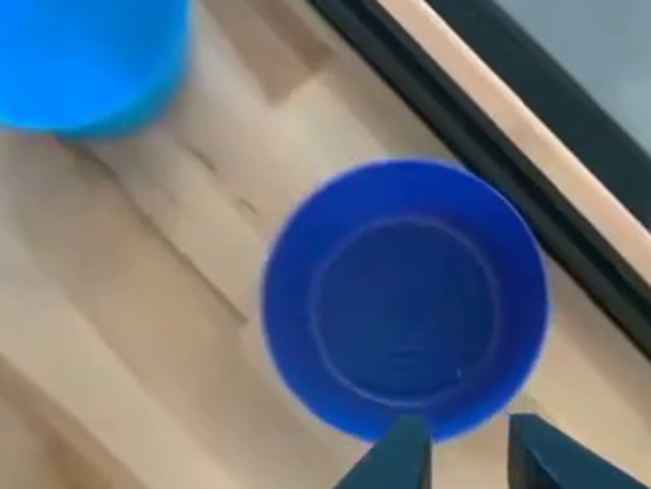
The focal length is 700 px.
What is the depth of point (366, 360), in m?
0.331
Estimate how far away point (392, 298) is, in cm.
33.2
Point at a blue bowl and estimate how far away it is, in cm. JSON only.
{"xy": [405, 305], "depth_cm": 33.2}
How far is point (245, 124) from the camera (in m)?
0.339
